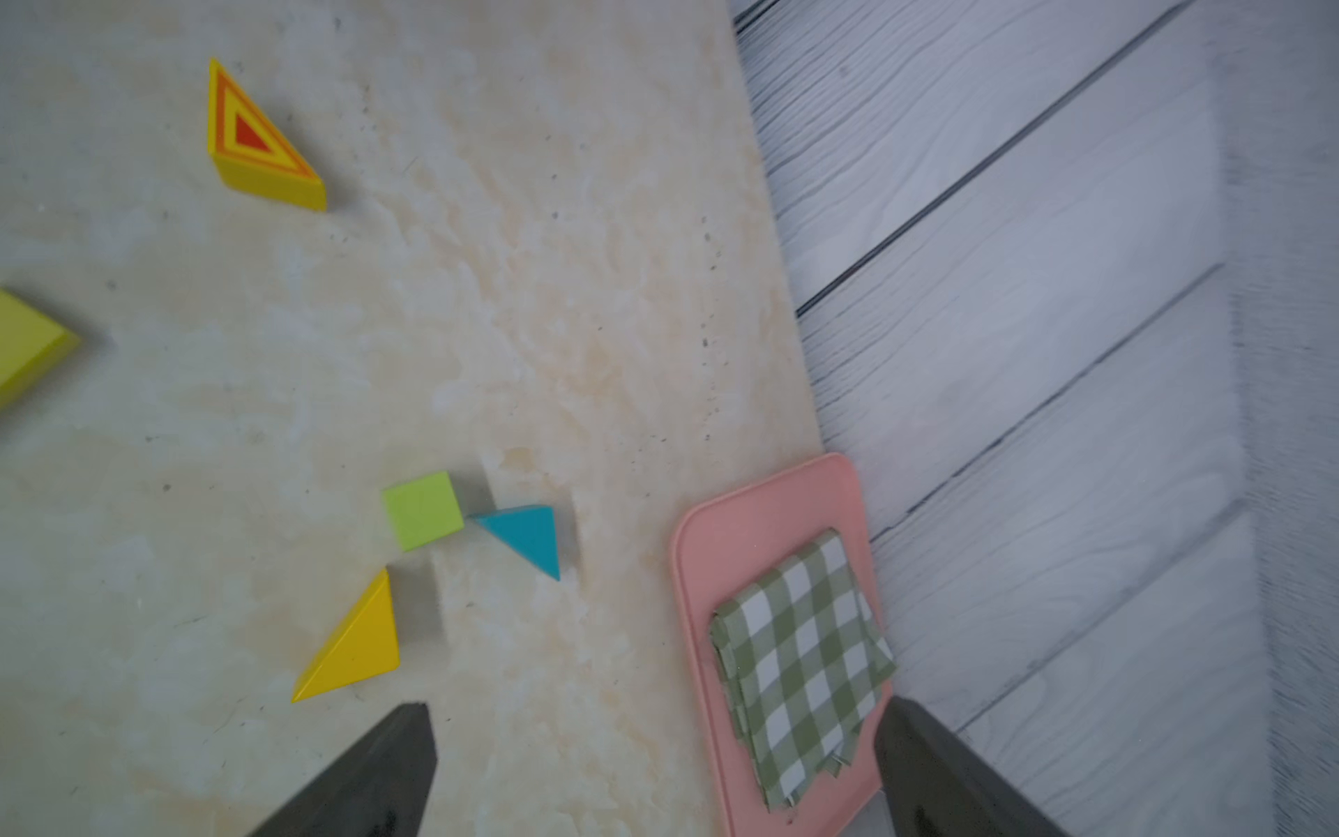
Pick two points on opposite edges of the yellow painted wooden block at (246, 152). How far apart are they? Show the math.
True span ≈ 3.1 cm
Edges: (220, 176), (276, 127)
Apparent span = √((276 - 220)² + (176 - 127)²) = 74 px
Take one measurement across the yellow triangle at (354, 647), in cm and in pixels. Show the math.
True span ≈ 2.8 cm
Edges: (334, 632), (386, 671)
Apparent span = √((386 - 334)² + (671 - 632)²) = 65 px
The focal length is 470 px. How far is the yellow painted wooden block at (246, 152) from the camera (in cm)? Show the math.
Depth = focal length · true span / apparent span = 470 · 3.1 / 74 = 19.7 cm
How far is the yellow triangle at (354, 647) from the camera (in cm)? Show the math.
Depth = focal length · true span / apparent span = 470 · 2.8 / 65 = 20.2 cm
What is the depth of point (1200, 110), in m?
0.284
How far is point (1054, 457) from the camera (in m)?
0.346
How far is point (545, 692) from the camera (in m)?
0.285
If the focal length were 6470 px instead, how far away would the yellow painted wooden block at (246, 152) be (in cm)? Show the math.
Depth = focal length · true span / apparent span = 6470 · 3.1 / 74 = 271.0 cm
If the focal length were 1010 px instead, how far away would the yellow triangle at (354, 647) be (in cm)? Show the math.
Depth = focal length · true span / apparent span = 1010 · 2.8 / 65 = 43.5 cm
